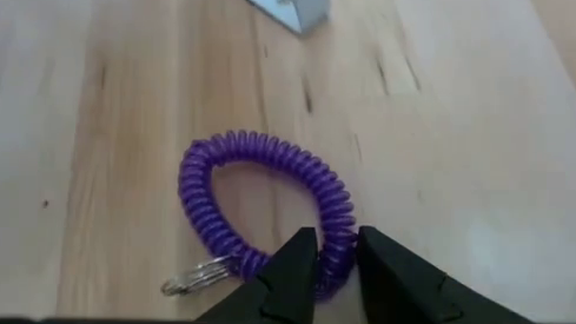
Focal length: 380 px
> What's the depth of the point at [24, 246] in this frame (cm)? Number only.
12.1
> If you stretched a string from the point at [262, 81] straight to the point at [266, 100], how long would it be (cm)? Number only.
0.8
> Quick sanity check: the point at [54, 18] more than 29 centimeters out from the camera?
no
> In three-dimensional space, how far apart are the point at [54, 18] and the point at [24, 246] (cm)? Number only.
9.5
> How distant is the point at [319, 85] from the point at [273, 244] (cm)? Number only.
5.0
